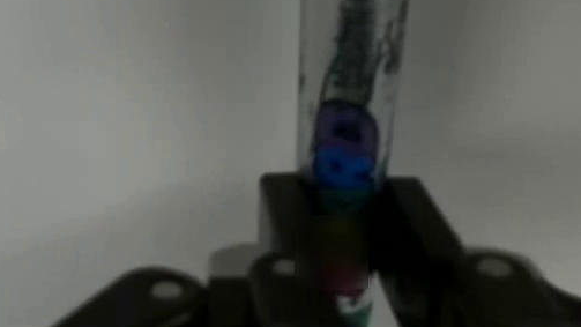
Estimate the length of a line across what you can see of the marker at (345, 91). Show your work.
True size: about 1.8 cm
Opposite edges: (299, 89), (396, 95)
Size in pixels = sqrt((396 - 299)^2 + (95 - 89)^2) = 97 px
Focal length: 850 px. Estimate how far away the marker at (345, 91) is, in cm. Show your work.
Depth = focal length * true size / size in pixels = 850 * 1.8 / 97 = 15.8 cm
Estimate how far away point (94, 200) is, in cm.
20.3
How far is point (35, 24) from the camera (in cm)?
18.7
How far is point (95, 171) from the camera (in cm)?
20.0
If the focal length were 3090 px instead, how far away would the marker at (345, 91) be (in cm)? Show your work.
Depth = focal length * true size / size in pixels = 3090 * 1.8 / 97 = 57.3 cm
